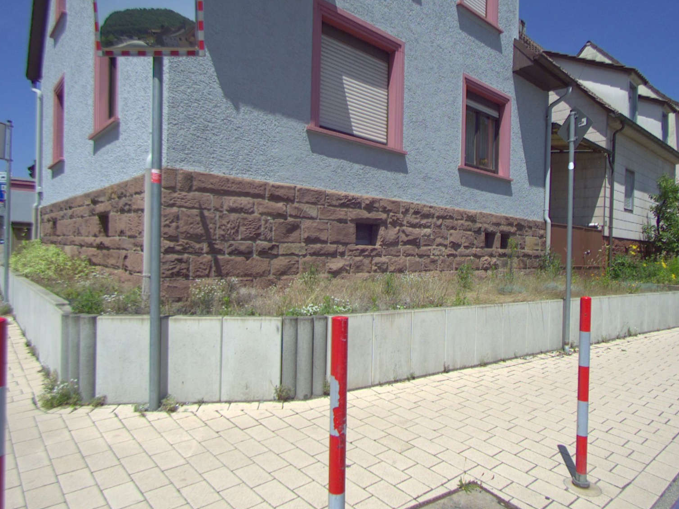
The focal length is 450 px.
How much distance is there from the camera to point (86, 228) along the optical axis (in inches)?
287

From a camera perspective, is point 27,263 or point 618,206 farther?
point 618,206

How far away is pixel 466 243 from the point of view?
8345mm

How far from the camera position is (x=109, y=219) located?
6.39m

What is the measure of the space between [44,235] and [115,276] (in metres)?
6.30

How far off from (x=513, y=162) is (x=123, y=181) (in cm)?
759

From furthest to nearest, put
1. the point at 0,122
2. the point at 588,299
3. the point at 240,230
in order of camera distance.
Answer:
the point at 0,122, the point at 588,299, the point at 240,230

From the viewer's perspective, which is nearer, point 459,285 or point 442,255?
point 459,285

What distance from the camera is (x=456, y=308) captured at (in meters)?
4.85

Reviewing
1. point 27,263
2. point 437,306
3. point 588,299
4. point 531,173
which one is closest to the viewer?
point 437,306

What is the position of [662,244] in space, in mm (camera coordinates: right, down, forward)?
(11579, -331, 15624)

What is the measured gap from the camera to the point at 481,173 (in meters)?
8.70

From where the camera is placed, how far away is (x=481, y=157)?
9.43m

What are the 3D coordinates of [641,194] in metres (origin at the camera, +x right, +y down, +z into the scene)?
(10.59, -2.04, 15.33)

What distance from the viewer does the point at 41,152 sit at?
11.5 meters

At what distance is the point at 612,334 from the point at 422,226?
338 centimetres

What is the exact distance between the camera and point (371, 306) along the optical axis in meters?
4.60

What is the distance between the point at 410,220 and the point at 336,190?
163 cm

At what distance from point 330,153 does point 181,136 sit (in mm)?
2065

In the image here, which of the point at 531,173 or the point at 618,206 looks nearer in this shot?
the point at 531,173

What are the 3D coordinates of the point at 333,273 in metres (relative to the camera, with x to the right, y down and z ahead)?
(-0.09, 0.26, 6.24)

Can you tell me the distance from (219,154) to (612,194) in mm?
12891

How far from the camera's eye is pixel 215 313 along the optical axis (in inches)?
163
